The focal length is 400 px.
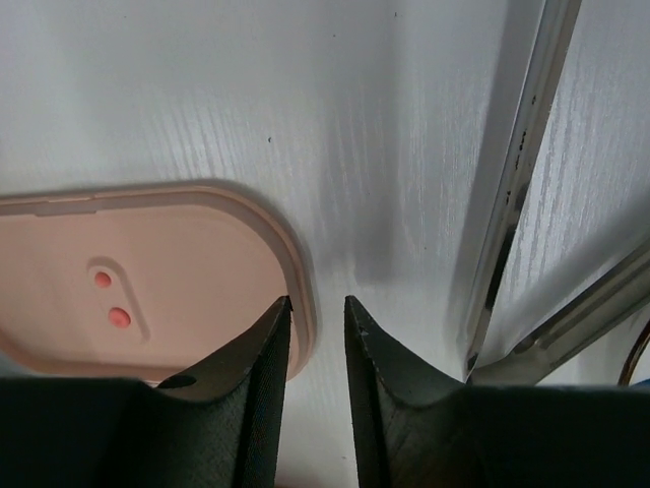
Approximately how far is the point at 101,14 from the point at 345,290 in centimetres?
13.1

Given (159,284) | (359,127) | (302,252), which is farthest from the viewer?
(159,284)

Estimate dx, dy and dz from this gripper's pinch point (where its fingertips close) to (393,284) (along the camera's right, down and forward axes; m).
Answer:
(0.031, -0.006, 0.007)

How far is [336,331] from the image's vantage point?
0.567 ft

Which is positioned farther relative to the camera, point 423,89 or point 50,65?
point 50,65

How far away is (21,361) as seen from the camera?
22.6 cm

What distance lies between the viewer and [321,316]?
0.17 metres

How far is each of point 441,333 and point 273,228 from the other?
0.08 meters

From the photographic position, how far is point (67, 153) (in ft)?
0.53

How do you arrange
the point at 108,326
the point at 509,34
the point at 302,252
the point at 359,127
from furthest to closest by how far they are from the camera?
1. the point at 108,326
2. the point at 302,252
3. the point at 359,127
4. the point at 509,34

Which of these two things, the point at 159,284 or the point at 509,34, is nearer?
the point at 509,34

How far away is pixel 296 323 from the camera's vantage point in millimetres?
175

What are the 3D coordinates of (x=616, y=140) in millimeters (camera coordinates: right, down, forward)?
(88, -32, 118)

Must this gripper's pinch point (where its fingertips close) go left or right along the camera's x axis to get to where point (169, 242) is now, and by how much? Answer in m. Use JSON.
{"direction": "left", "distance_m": 0.063}

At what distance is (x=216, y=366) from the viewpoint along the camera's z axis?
0.08 meters

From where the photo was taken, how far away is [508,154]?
12.6 centimetres

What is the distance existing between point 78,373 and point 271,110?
0.19 metres

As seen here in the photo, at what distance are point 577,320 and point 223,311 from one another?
14.2 centimetres

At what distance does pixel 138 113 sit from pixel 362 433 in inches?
5.21

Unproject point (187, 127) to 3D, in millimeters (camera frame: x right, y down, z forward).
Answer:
(-50, -44, 144)

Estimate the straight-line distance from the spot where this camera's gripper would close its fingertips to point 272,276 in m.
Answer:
0.03

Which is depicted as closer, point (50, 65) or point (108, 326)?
point (50, 65)

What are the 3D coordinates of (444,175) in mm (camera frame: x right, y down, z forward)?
(40, -24, 133)

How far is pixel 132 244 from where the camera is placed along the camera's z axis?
0.17 m

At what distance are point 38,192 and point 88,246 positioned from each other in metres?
0.03

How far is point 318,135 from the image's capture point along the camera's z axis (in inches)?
5.35

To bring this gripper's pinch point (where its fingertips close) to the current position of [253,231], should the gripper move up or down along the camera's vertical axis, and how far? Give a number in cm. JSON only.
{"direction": "up", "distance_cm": 2.7}
